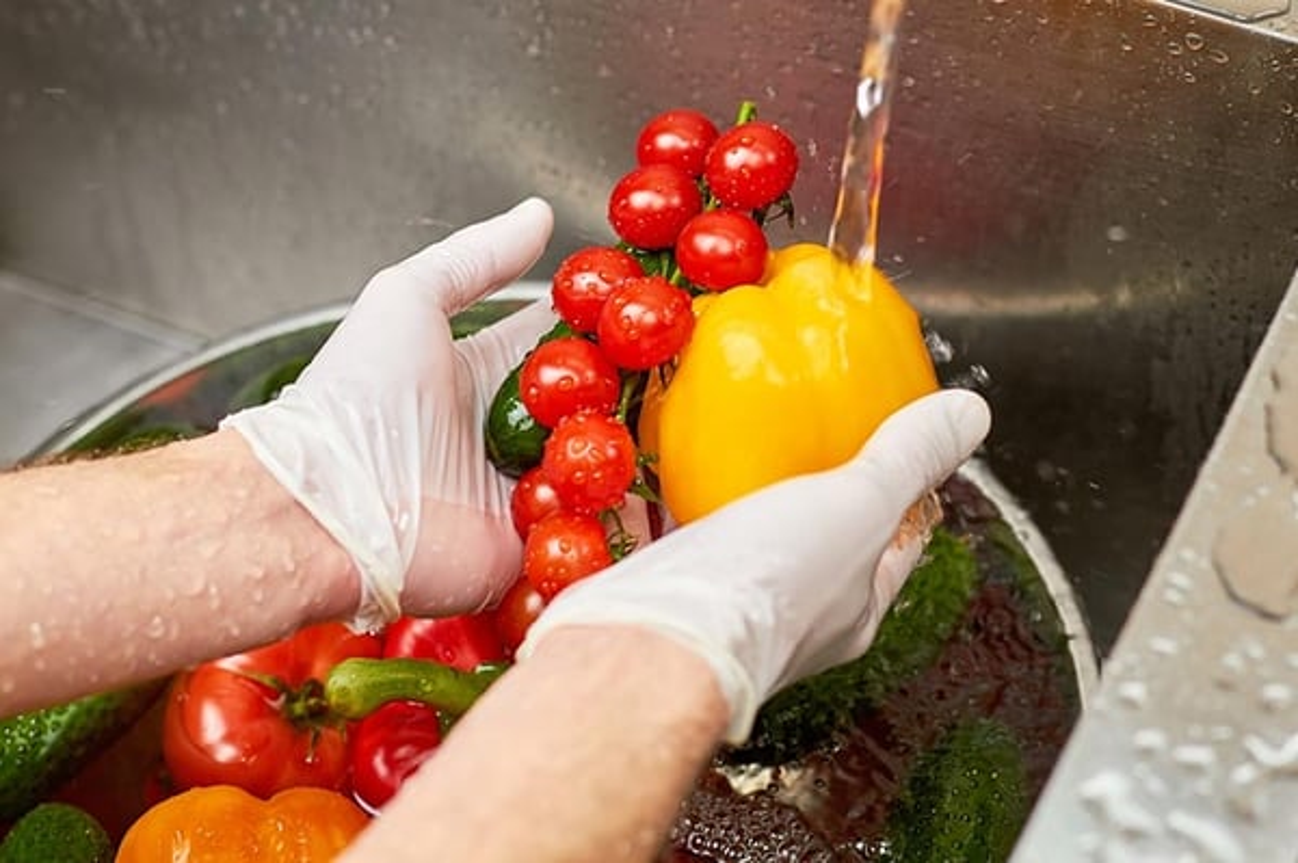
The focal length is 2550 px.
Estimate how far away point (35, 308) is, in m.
1.243
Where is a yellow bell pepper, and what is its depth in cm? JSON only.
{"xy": [782, 379], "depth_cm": 83.2}
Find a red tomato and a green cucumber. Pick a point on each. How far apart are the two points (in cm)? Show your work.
Red tomato: at (262, 717), depth ≈ 91.7 cm
Green cucumber: at (879, 665), depth ≈ 92.9 cm
Gap across the image ≈ 22.4 cm
Depth gap = 92.9 - 91.7 = 1.2 cm
Distance = √(gap across the image² + depth gap²) = √(22.4² + 1.2²) = 22.4 cm
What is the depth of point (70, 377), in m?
1.214
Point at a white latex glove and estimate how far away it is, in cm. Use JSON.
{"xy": [784, 563], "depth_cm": 74.7}
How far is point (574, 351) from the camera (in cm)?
83.4
